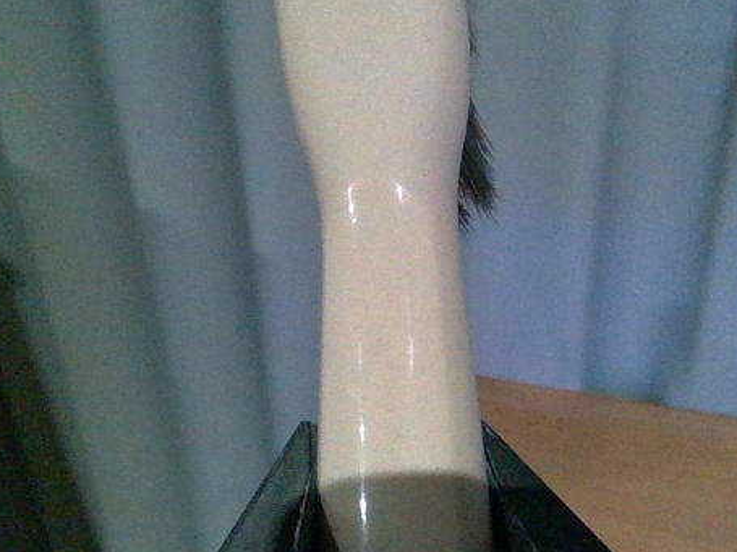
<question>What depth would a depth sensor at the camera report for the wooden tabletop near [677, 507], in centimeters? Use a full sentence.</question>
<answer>The wooden tabletop near [677, 507] has a depth from the camera of 47.2 centimetres.</answer>
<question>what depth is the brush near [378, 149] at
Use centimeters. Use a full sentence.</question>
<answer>The range from the camera to the brush near [378, 149] is 10.3 centimetres.</answer>
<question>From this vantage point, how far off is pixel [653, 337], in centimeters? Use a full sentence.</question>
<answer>The distance between the lens and pixel [653, 337] is 57.6 centimetres.</answer>
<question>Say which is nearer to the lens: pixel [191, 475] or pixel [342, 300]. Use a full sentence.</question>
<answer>When pixel [191, 475] and pixel [342, 300] are compared by distance to the camera, the closer is pixel [342, 300].</answer>
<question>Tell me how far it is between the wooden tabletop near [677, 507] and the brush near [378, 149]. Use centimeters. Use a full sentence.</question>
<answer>The wooden tabletop near [677, 507] and the brush near [378, 149] sit about 47.1 centimetres from each other.</answer>
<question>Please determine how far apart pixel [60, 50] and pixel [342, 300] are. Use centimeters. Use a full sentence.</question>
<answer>From pixel [60, 50] to pixel [342, 300] it is 59.2 centimetres.</answer>
